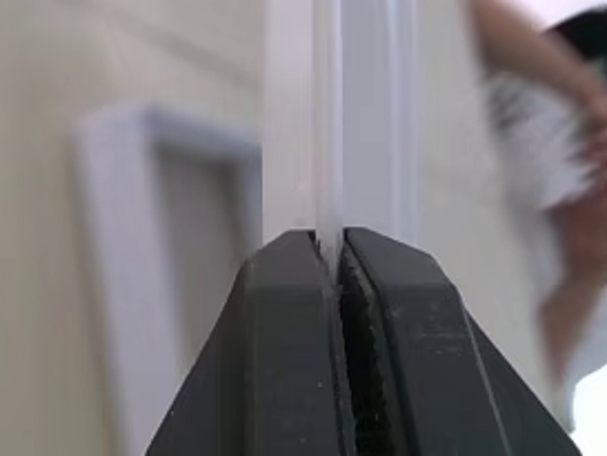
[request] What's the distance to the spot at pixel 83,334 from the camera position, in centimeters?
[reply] 22.3 cm.
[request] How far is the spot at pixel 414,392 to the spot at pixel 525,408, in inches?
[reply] 0.4 in.
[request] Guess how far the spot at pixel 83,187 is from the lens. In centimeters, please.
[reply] 23.6 cm.
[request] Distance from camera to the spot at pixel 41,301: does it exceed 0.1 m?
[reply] Yes.
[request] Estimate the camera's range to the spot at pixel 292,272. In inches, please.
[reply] 3.2 in.
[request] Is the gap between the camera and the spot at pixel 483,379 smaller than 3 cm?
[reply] No.
